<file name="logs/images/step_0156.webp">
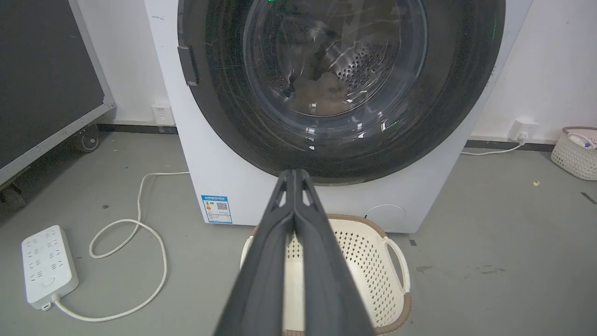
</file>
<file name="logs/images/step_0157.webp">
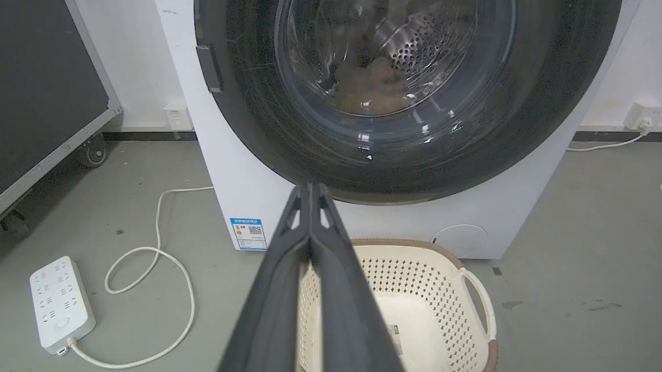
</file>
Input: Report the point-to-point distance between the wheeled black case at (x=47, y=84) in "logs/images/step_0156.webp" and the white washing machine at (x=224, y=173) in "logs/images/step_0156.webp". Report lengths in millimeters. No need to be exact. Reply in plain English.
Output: Roughly 781 mm in a straight line.
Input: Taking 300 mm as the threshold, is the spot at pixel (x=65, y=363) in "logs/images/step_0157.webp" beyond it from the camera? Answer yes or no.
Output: yes
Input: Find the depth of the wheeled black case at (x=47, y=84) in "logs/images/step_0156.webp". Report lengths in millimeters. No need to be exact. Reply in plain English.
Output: The wheeled black case at (x=47, y=84) in "logs/images/step_0156.webp" sits about 736 mm away.
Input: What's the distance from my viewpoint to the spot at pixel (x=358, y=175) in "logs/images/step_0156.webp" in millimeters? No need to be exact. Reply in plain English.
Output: 477 mm.
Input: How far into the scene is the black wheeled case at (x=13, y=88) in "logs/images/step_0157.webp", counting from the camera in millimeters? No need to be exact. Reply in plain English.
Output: About 652 mm from the camera.
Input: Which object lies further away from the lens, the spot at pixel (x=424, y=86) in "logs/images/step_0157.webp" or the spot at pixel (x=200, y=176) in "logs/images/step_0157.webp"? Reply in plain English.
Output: Farther: the spot at pixel (x=200, y=176) in "logs/images/step_0157.webp"
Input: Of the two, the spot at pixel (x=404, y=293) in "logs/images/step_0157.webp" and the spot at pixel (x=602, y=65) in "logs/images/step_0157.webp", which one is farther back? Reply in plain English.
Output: The spot at pixel (x=404, y=293) in "logs/images/step_0157.webp", by depth.
